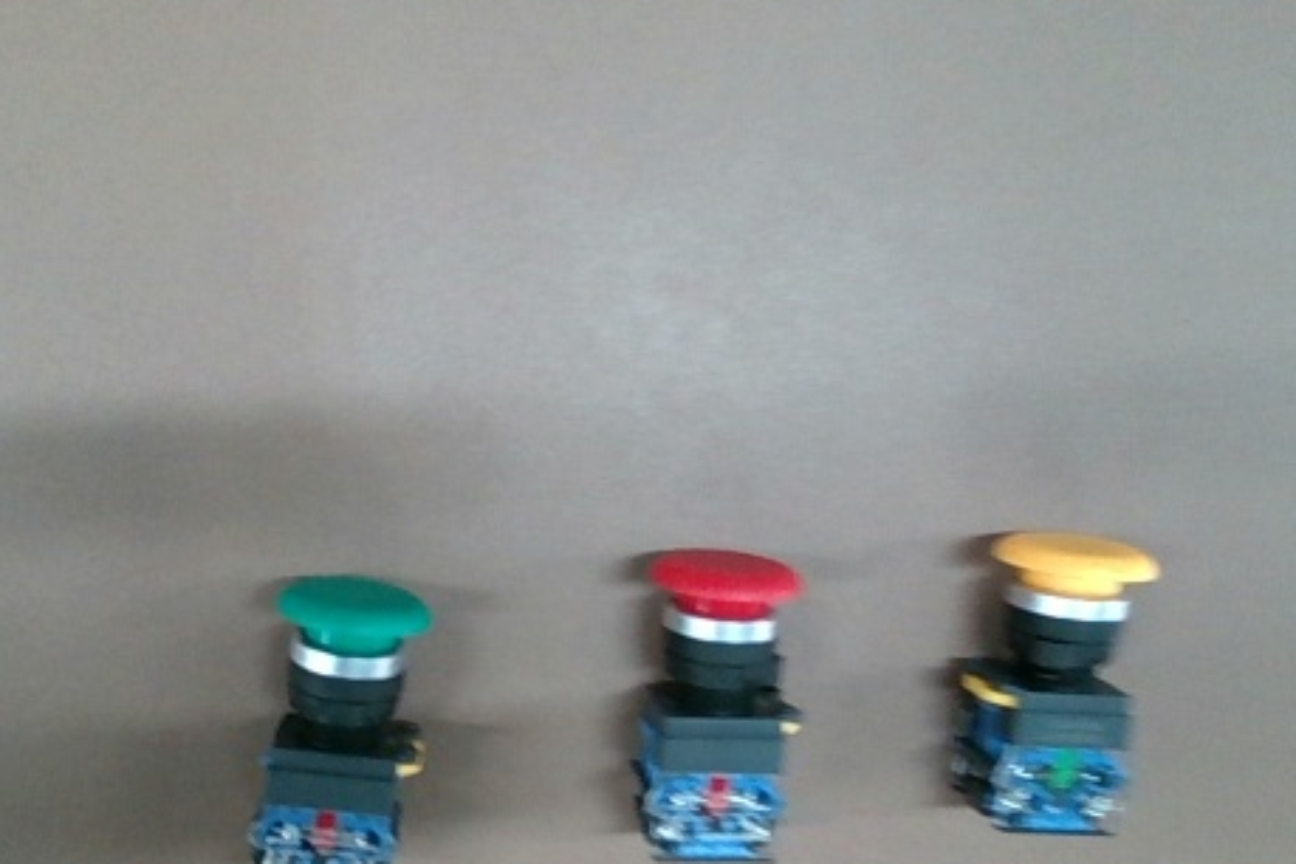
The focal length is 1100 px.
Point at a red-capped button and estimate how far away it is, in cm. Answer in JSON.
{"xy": [724, 585], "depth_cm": 26.7}
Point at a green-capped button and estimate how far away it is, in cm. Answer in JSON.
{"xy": [354, 616], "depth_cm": 26.0}
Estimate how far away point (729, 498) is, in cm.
29.5
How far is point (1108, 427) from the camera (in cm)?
30.1
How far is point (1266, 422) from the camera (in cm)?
30.5
